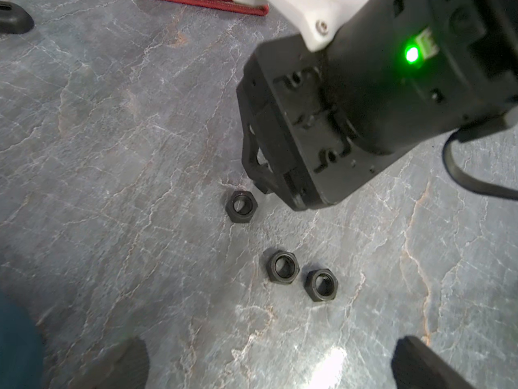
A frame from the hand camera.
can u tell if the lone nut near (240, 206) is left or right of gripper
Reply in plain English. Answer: The lateral correction needed for the lone nut near (240, 206) is to the left.
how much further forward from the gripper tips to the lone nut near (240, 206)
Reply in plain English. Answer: Ignoring sideways offset, the lone nut near (240, 206) is ahead of the fingertips along the tool axis by 0.121 meters.
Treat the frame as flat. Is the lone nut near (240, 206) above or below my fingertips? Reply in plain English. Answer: In the frame, the lone nut near (240, 206) is above the fingertips.
